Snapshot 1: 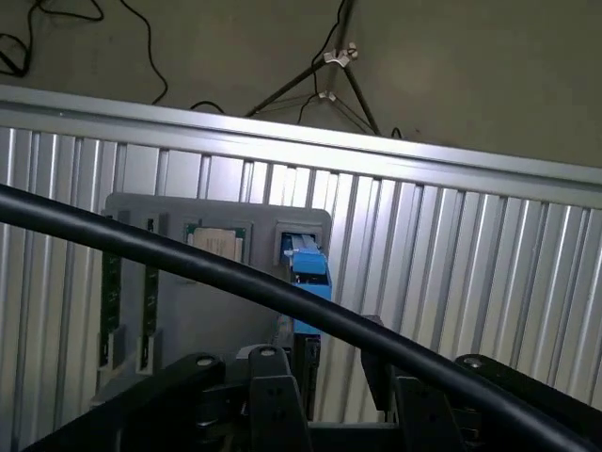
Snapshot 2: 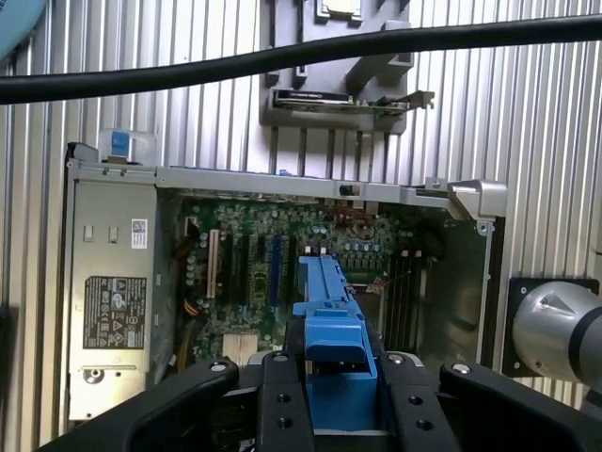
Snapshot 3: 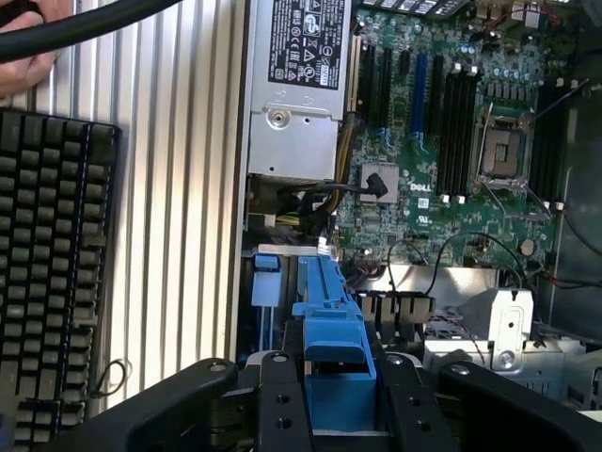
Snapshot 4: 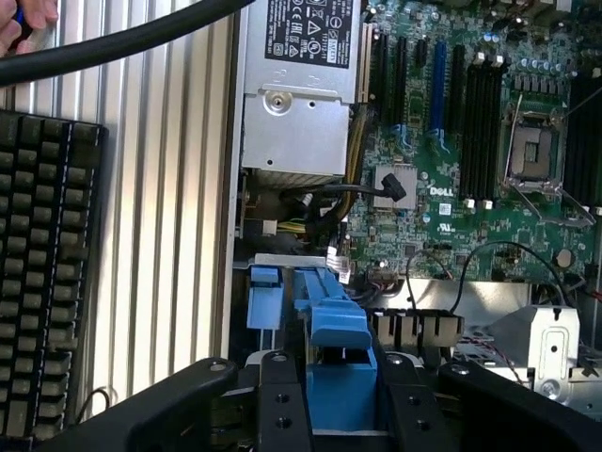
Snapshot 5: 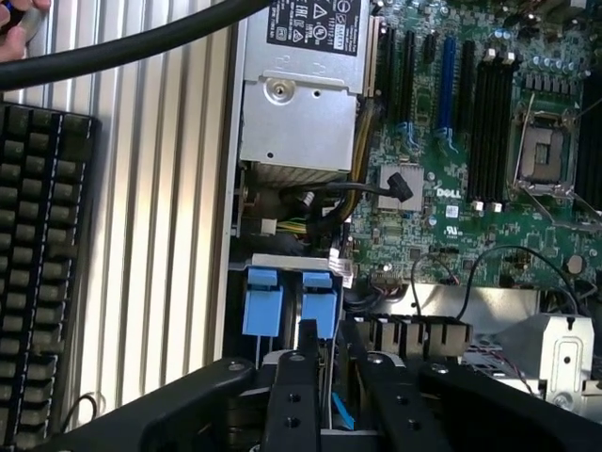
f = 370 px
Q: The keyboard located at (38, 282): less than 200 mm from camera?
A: no
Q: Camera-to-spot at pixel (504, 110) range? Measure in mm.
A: 377
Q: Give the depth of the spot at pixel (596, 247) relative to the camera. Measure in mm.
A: 403
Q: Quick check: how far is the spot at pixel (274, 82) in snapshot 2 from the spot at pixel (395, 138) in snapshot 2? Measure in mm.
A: 187
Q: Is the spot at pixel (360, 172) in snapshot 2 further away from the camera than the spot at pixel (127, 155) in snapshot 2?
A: yes
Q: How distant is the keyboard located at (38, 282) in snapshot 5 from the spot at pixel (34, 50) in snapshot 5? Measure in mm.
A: 215
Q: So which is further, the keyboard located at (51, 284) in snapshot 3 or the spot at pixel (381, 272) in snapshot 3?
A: spot at pixel (381, 272) in snapshot 3
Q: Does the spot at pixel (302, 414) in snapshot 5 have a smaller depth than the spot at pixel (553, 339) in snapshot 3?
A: yes
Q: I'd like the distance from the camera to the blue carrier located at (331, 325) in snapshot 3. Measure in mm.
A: 118
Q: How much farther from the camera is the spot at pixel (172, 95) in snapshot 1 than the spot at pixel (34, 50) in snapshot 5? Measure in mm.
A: 826
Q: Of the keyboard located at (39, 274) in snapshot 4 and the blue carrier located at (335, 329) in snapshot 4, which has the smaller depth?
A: blue carrier
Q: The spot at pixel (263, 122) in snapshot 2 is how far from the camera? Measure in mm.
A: 497
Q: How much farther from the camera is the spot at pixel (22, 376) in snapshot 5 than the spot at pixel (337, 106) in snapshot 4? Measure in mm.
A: 90
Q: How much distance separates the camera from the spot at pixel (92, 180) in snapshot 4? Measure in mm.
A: 341
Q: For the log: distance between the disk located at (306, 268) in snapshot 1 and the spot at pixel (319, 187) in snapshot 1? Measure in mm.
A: 173
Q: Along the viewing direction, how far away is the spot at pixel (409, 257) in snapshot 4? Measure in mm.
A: 392
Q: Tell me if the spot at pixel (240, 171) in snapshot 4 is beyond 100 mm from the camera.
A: yes
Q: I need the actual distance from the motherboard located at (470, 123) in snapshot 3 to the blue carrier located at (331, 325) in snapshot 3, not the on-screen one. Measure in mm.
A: 407
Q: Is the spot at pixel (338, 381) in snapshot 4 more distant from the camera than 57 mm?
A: yes
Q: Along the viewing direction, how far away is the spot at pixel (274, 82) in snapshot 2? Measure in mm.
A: 485
